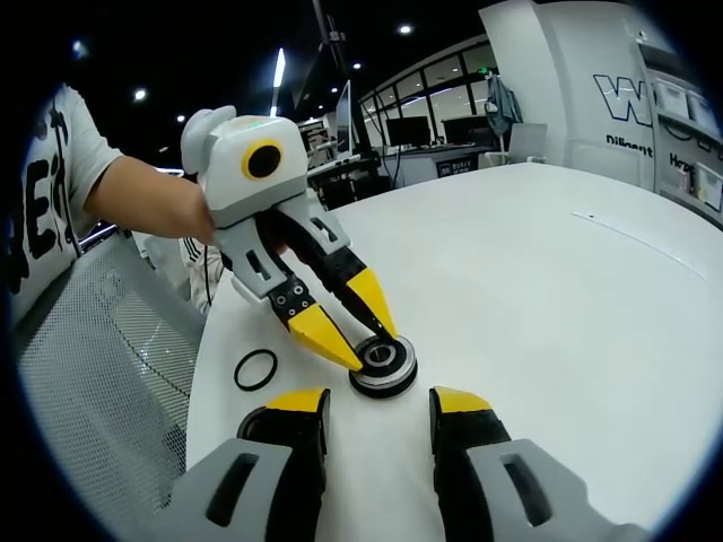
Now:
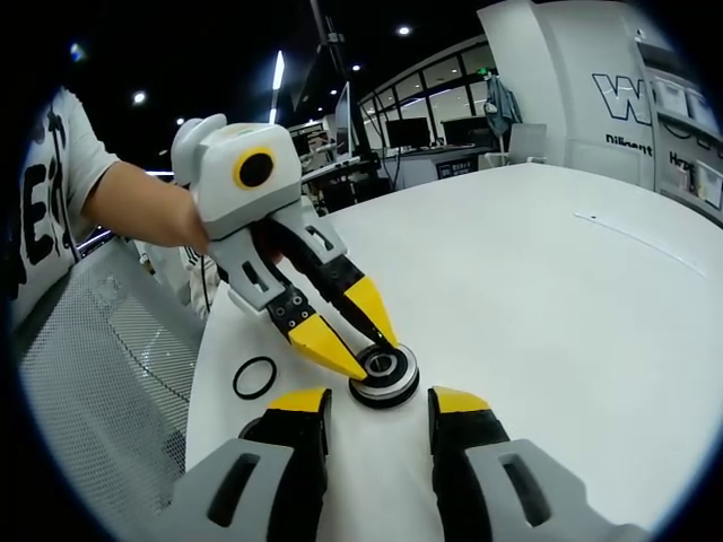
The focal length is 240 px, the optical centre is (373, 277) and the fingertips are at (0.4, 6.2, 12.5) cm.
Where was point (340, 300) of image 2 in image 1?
[342, 291]
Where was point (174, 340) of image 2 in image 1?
[175, 336]
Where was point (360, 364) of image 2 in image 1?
[359, 355]
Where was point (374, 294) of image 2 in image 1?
[375, 285]
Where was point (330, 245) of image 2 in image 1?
[334, 237]
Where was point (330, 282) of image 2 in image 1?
[332, 273]
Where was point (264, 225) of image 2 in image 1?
[270, 215]
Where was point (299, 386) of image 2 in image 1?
[299, 381]
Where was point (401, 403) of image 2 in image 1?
[400, 393]
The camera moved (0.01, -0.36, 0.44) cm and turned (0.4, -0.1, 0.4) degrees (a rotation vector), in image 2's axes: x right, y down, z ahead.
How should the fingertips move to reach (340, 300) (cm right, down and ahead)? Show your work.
Match in image 1: (342, 291)
Lens distortion: small
Without the rotation = (342, 291) rotated by (-0.4, 0.1, -0.4) degrees = (343, 293)
Disparity in y = 293 - 300 = -7 px, too small to triangulate
Depth: about 14.5 cm
Right of the camera = (x - centre x) * depth / focal length = (340 - 373) * 14.5 / 240 = -2.0 cm
Down from the camera = (y - centre y) * depth / focal length = (300 - 277) * 14.5 / 240 = 1.4 cm
From the fingertips = (right, down, depth) - fingertips = (-2.0, 1.4, 14.5) - (0.4, 6.2, 12.5) = (-2.4, -4.8, 2.0) cm
Between the fingers? no
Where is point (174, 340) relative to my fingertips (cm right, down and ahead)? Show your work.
Match in image 1: (175, 336)
Lens distortion: too large to triangulate
Depth: about 20.7 cm
Right of the camera: about -23.9 cm
Down from the camera: about 7.5 cm
From the fingertips = (right, down, depth) - fingertips = (-23.9, 7.5, 20.7) - (0.4, 6.2, 12.5) = (-24.3, 1.3, 8.2) cm
Between the fingers? no
